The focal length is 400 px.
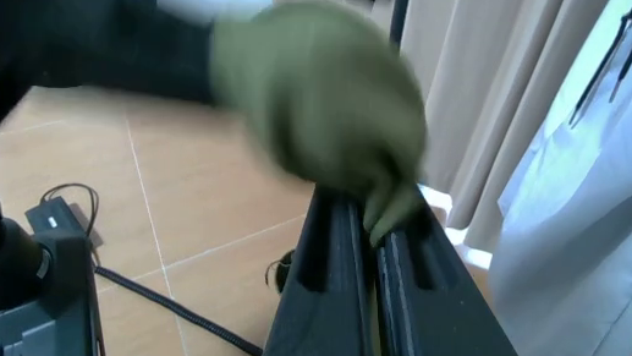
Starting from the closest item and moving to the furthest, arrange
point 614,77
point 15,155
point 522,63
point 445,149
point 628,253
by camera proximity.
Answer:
point 628,253 < point 614,77 < point 522,63 < point 445,149 < point 15,155

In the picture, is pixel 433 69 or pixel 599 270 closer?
pixel 599 270

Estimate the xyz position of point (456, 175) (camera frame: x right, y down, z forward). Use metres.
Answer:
(0.356, -0.005, 0.981)

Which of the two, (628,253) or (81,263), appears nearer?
(628,253)

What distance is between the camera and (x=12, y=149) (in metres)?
1.392

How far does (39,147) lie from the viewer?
1.397 metres

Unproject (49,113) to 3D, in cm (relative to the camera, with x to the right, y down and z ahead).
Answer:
(-100.9, -24.5, 153.7)

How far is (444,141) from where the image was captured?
3.110 feet

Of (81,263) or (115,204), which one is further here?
(115,204)

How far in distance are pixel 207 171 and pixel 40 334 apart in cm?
88.6

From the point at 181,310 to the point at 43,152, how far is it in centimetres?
84.2

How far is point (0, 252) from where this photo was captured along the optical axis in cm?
40.0

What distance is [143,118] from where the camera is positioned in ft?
4.892

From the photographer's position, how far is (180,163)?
1.313 metres

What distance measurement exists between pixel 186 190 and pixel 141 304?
374mm

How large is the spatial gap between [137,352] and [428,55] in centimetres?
95.4

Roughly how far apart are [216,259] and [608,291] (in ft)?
3.036

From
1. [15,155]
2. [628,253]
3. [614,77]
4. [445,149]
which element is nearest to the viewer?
[628,253]

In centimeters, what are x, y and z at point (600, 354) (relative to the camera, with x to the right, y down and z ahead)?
(21.9, 13.5, 28.7)

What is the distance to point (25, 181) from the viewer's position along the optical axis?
1.284 metres

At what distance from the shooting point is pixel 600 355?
28.8cm

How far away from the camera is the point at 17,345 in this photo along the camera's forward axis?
41.1cm

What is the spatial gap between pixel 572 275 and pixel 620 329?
0.191 feet
